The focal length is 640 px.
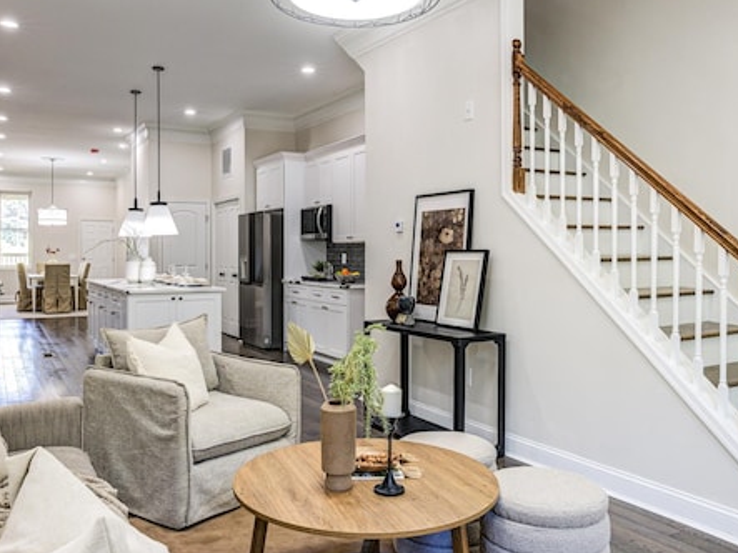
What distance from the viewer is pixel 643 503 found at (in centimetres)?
322

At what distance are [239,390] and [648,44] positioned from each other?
3.48 m

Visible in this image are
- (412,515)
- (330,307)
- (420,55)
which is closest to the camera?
(412,515)

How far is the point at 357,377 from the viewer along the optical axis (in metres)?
2.06

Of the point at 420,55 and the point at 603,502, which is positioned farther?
the point at 420,55

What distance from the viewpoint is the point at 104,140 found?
33.9 ft

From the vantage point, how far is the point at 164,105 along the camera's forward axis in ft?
25.6

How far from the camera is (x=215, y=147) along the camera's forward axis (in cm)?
935

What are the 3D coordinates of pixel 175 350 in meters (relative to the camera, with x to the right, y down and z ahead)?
(-1.00, 0.38, 3.27)

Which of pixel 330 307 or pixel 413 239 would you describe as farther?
pixel 330 307

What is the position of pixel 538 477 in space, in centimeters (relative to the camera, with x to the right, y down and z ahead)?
(60, 71, 233)

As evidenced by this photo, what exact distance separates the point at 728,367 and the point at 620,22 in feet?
8.04

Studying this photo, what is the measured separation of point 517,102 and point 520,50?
0.32m

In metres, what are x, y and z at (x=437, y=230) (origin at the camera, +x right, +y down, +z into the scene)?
(0.47, -0.32, 4.51)

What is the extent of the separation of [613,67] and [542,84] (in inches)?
43.8

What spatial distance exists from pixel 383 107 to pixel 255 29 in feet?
4.18

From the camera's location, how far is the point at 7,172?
45.1 ft

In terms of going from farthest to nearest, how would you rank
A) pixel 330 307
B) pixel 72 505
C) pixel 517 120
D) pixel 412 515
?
pixel 330 307 → pixel 517 120 → pixel 412 515 → pixel 72 505

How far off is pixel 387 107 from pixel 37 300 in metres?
10.0

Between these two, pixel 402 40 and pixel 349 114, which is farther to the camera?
pixel 349 114

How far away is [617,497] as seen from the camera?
3.34 meters

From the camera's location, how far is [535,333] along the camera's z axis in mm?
3839

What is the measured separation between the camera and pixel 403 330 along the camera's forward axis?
166 inches
